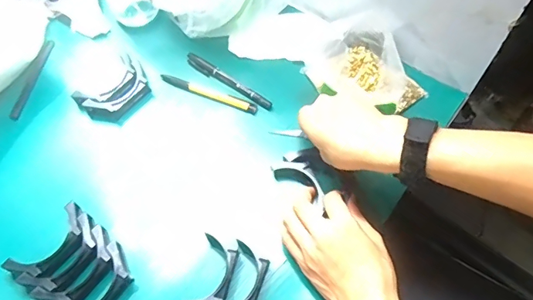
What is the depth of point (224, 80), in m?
0.575
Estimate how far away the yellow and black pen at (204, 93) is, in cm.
57.4
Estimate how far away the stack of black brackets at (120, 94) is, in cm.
57.5
